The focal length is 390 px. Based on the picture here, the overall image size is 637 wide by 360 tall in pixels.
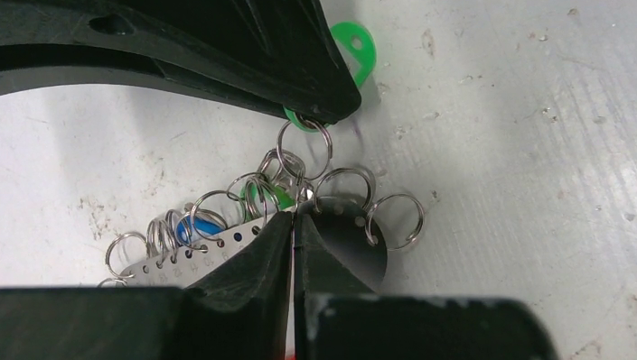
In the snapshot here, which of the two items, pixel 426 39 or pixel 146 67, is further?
pixel 426 39

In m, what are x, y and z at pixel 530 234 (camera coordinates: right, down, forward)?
(0.074, 0.019, 0.137)

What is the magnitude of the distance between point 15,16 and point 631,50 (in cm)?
16.7

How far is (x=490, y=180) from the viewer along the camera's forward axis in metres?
0.14

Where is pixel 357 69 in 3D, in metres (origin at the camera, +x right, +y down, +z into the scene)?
(0.015, -0.042, 0.149)

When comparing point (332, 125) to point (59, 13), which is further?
point (332, 125)

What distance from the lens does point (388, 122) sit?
0.15m

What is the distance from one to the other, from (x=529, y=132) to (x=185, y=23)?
0.379ft

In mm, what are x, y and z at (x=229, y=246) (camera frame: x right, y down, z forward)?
(-41, 31, 180)

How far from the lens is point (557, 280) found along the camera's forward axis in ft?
0.44

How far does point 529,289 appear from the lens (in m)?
0.14

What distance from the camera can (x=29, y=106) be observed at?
235 millimetres

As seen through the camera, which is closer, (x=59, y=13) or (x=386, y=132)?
(x=59, y=13)

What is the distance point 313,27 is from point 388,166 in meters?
0.06

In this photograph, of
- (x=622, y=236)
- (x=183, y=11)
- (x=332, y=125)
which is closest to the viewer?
(x=183, y=11)

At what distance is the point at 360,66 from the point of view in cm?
15.0

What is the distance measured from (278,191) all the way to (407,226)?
0.06 m

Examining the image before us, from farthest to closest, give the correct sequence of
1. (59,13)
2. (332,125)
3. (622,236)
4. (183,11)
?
(332,125), (622,236), (183,11), (59,13)

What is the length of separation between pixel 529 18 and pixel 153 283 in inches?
7.93

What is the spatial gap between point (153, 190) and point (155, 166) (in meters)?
0.01

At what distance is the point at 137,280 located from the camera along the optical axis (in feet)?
0.67

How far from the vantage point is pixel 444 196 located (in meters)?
0.15

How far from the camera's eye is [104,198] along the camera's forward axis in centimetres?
21.4
